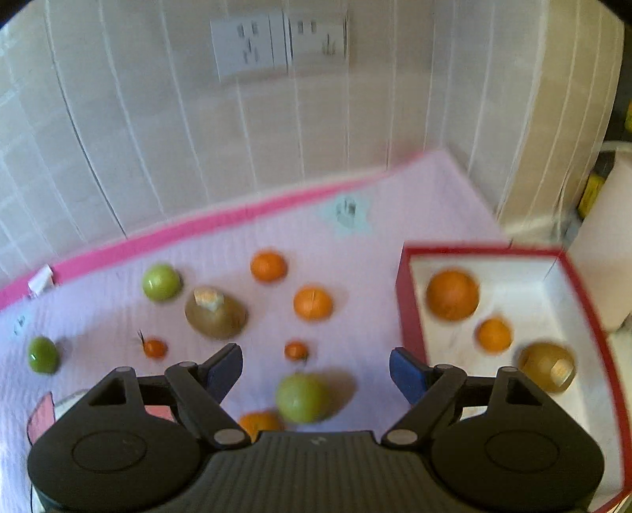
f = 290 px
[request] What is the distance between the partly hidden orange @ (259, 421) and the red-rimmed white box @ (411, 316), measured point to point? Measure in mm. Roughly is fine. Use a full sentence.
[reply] The segment joining the partly hidden orange @ (259, 421) and the red-rimmed white box @ (411, 316) has a length of 163 mm.
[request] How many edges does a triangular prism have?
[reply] A triangular prism has nine edges.
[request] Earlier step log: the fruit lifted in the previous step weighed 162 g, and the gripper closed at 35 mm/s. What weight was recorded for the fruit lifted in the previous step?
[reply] The recorded weight of the fruit was 162 g.
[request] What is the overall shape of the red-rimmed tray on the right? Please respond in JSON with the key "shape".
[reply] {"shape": "rectangular"}
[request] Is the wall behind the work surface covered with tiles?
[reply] Yes, the wall behind the work surface is tiled.
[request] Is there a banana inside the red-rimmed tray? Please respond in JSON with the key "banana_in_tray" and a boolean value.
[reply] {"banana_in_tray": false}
